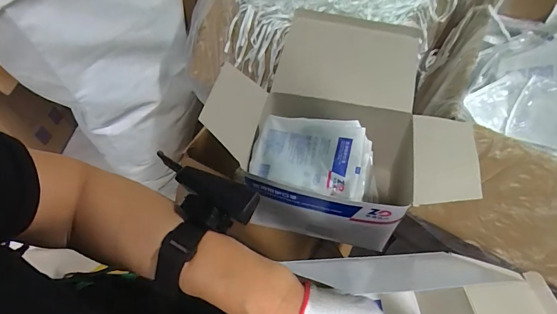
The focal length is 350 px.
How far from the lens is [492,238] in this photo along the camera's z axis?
2.119 ft

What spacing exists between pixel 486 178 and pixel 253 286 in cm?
52.4

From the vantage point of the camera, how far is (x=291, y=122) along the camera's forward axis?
0.602 metres

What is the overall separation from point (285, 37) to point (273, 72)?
0.075 meters

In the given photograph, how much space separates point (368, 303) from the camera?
28.4 cm

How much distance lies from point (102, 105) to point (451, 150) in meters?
0.772

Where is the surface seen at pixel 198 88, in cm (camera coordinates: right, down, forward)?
(-21.7, -18.5, 95.4)

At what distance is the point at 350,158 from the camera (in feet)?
1.841

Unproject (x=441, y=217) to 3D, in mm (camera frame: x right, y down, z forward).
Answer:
(307, 115, 670)

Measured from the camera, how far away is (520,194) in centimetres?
60.6

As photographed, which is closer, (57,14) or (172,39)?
(57,14)

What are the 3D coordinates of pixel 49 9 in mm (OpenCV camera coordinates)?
(-454, -290, 690)

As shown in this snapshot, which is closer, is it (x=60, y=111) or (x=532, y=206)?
(x=532, y=206)

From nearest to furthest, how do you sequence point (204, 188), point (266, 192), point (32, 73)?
point (204, 188) → point (266, 192) → point (32, 73)

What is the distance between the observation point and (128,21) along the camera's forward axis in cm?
79.5

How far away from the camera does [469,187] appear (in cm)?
51.8

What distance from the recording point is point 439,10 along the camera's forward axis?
83.2 cm

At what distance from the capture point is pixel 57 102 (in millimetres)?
884

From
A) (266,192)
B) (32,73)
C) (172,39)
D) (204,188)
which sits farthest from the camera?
(172,39)

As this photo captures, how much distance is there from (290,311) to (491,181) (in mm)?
508

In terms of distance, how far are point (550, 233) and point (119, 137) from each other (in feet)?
3.255

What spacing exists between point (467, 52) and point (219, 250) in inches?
27.01

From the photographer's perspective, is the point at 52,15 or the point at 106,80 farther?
the point at 106,80
